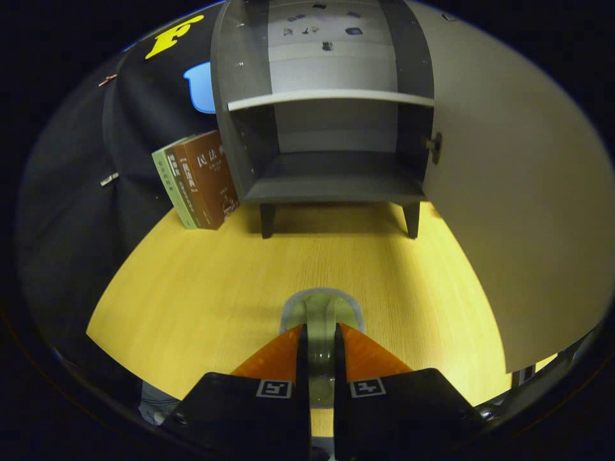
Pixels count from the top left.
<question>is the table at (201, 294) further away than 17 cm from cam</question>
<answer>Yes.</answer>
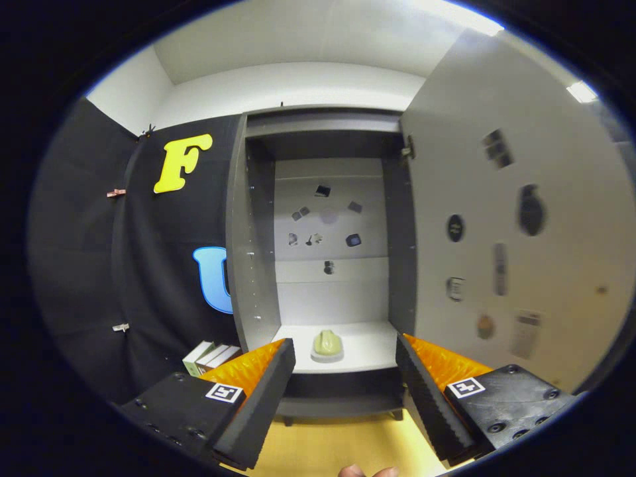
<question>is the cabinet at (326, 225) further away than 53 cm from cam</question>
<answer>Yes.</answer>
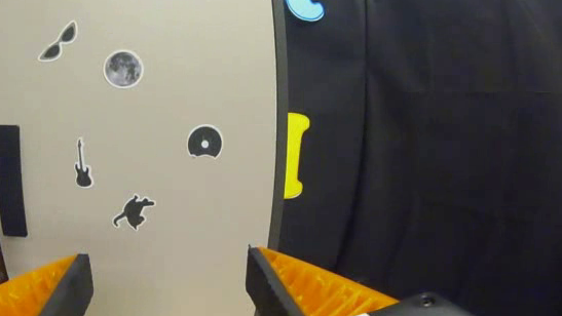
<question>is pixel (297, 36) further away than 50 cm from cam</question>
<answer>Yes.</answer>
